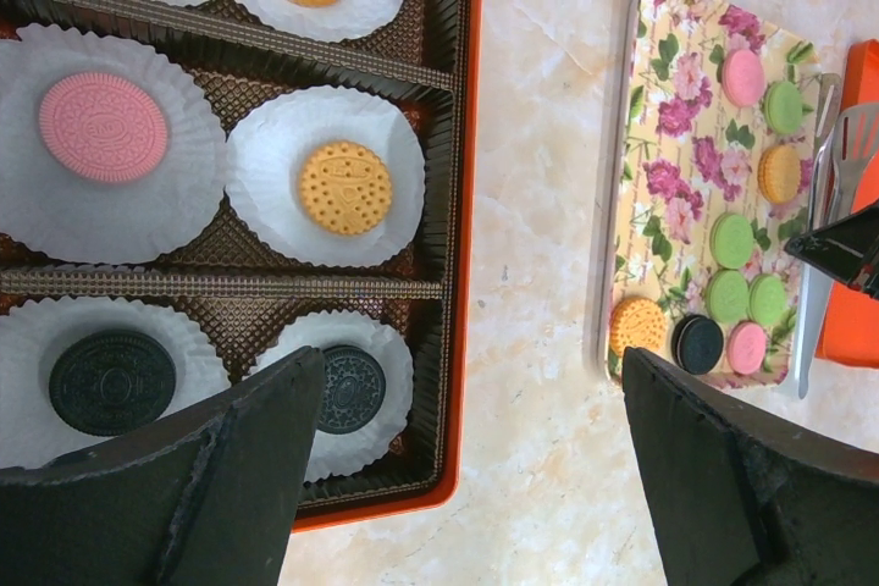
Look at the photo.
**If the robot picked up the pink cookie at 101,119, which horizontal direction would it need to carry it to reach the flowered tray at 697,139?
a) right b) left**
a

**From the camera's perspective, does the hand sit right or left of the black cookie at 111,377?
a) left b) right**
b

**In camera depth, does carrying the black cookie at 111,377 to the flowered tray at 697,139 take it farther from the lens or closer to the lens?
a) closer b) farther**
b

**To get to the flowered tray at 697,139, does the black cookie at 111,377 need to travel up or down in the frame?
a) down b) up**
b

